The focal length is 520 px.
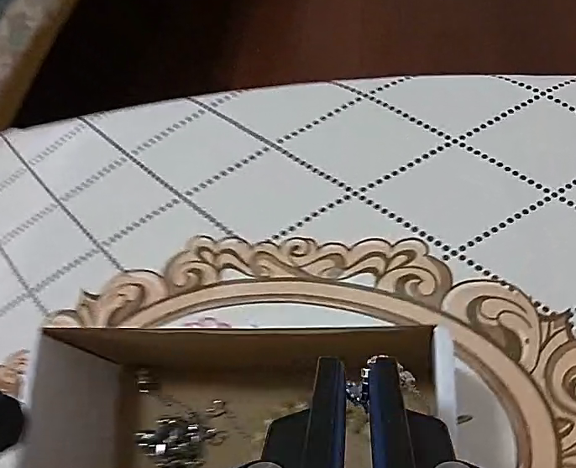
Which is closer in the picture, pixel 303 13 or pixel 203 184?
pixel 203 184

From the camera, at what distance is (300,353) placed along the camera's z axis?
20.7cm

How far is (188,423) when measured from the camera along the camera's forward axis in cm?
24.9

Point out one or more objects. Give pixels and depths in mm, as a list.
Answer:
- open cardboard box [70,425]: 224 mm
- white diamond-patterned cloth [443,191]: 264 mm

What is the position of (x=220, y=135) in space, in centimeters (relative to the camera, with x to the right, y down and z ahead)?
(-4.4, -6.3, 32.8)

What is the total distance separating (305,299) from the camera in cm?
26.2

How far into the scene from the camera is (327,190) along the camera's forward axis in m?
0.285

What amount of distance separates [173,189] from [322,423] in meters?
0.251

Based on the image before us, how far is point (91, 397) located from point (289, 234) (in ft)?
0.449

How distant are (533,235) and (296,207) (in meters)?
0.128

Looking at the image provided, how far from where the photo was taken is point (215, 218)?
30.0cm

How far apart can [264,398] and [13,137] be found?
329 millimetres

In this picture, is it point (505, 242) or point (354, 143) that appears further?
point (354, 143)

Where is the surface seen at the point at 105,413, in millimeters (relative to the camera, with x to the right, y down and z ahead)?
(-99, 93, 251)

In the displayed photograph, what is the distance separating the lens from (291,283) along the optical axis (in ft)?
0.879

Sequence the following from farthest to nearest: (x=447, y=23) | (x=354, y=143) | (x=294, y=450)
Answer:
(x=447, y=23) > (x=354, y=143) > (x=294, y=450)

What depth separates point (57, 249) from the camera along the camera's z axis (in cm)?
33.0

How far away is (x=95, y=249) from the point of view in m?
0.319
